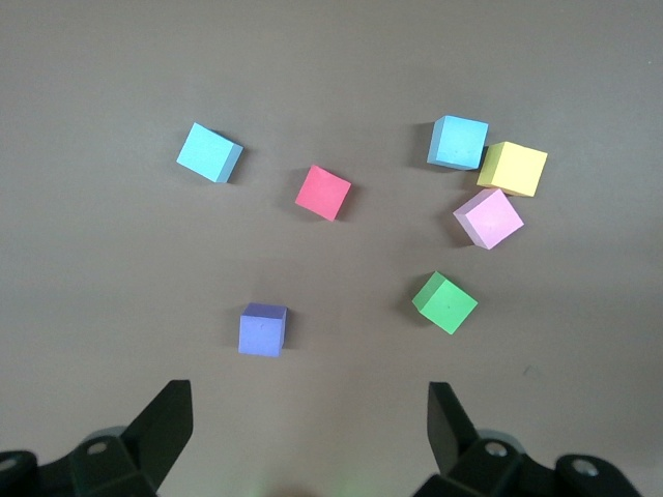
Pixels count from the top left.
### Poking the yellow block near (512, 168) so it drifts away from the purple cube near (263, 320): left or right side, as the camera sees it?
left

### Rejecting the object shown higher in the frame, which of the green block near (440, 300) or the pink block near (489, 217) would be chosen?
the green block

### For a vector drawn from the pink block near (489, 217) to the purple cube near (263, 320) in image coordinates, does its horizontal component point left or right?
left

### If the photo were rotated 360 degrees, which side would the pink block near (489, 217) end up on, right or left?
right

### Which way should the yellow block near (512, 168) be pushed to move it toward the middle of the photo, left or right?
left

